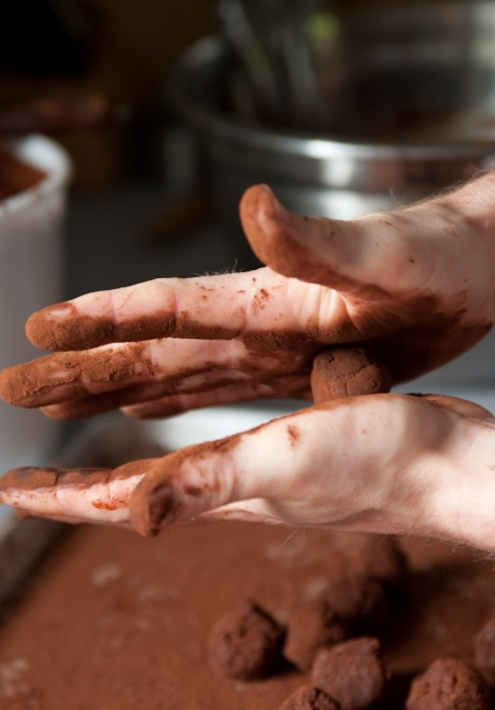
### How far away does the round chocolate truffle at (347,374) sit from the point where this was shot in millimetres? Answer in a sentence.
It's roughly 437 mm from the lens.

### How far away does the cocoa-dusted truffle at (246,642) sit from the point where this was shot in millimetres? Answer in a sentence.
It's roughly 483 mm from the lens.

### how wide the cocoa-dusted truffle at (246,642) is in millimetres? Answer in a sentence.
I'd say 26 mm.

